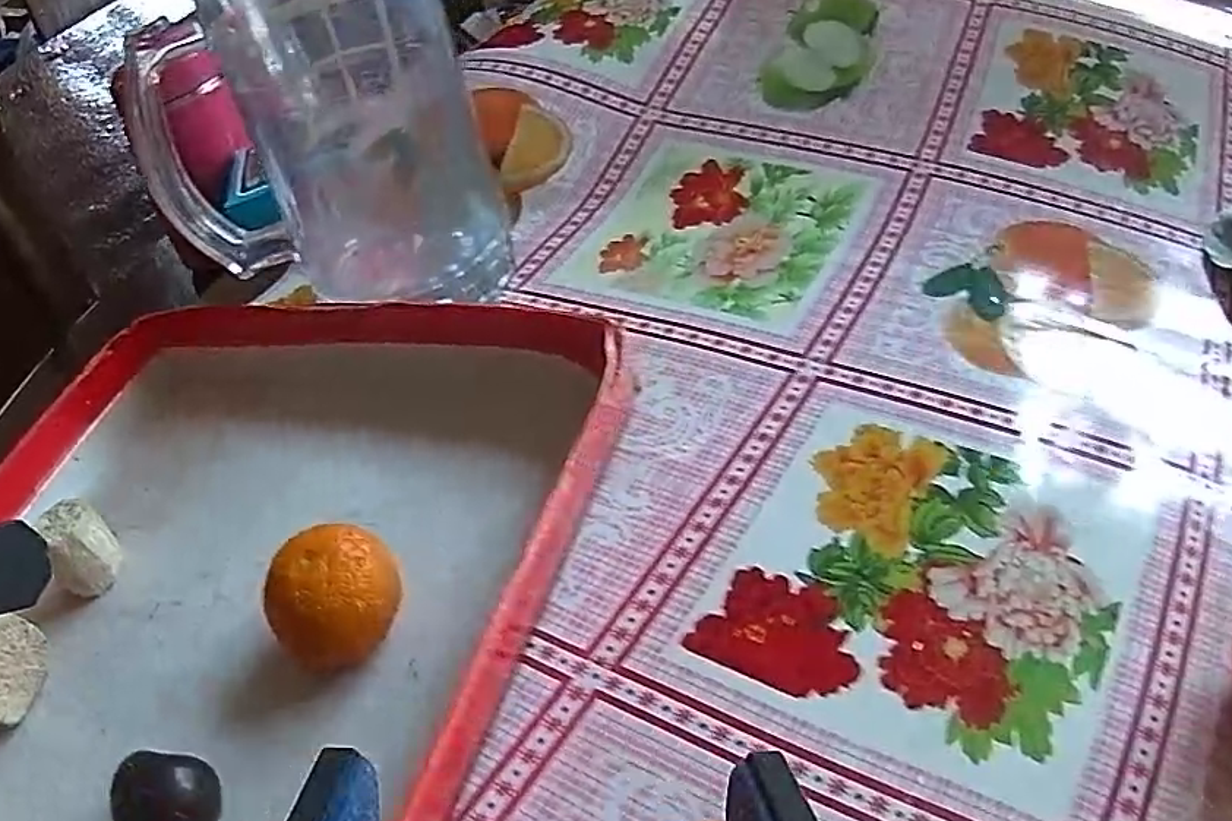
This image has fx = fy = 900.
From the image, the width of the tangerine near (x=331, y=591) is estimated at 0.035 meters.
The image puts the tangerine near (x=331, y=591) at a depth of 0.207 meters.
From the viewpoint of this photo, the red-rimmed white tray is 0.269 meters away.
